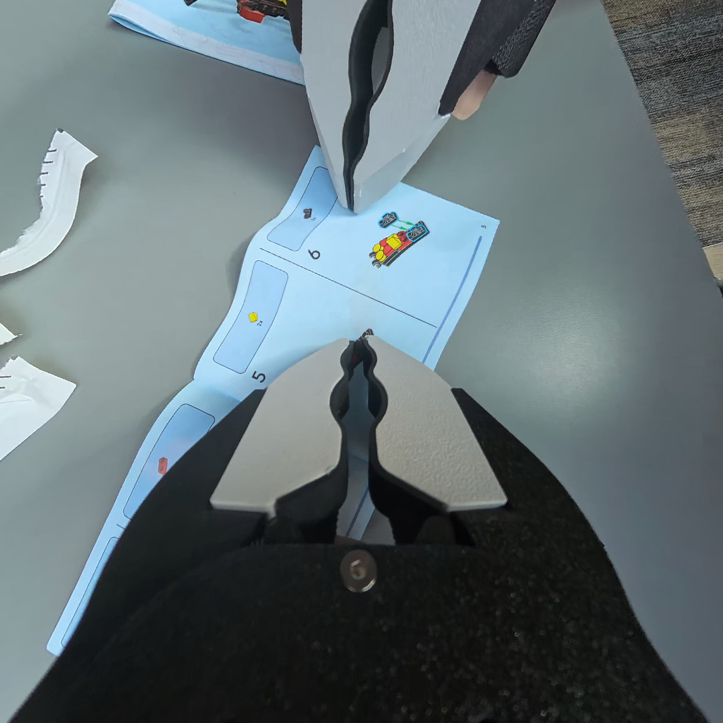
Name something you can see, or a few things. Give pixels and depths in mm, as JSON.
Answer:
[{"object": "light blue instruction booklet", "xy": [352, 281], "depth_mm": 152}]

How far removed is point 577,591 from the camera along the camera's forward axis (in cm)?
5.0

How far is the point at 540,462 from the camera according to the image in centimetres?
7.2

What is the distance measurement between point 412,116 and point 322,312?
0.277 ft

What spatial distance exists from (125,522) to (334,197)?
185mm

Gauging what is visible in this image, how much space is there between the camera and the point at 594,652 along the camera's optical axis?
0.135ft

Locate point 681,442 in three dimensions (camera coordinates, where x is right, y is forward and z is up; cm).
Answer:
(14.8, 14.0, -3.7)

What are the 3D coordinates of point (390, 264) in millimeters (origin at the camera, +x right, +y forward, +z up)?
(14, 152, 49)

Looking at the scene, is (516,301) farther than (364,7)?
Yes

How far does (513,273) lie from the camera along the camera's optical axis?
0.151 metres

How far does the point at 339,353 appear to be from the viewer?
0.112 m

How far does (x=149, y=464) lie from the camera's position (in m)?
0.141

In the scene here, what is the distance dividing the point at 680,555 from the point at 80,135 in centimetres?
35.9

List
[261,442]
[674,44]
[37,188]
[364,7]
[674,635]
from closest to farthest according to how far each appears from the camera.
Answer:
[261,442]
[364,7]
[674,635]
[37,188]
[674,44]

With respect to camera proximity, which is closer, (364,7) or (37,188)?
(364,7)

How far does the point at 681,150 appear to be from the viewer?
92.7 centimetres

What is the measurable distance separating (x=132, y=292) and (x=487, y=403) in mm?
183

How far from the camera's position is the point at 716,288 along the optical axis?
14.8cm
